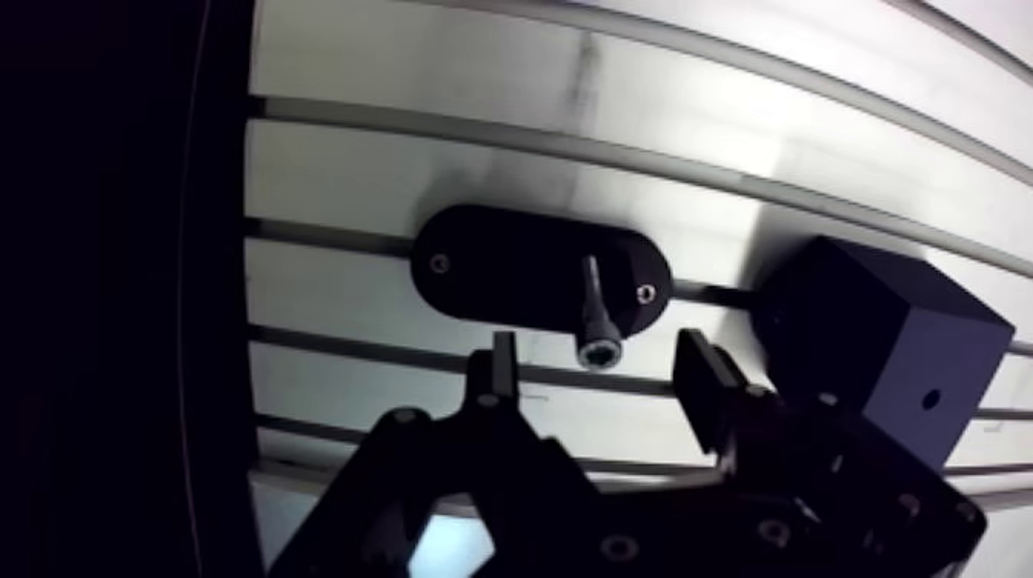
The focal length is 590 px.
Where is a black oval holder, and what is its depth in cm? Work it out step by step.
Position in the image: (508, 274)
Opposite edges: (411, 253), (672, 291)
Size in the image = sqrt((672 - 411)^2 + (291 - 253)^2) = 264 px
Real size: about 10.5 cm
Distance = focal length * real size / size in the image = 590 * 10.5 / 264 = 23.5 cm
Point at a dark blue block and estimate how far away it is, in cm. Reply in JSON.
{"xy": [884, 355], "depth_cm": 17.9}
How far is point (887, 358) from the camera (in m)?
0.177
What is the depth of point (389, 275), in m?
0.237
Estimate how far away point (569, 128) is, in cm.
21.1
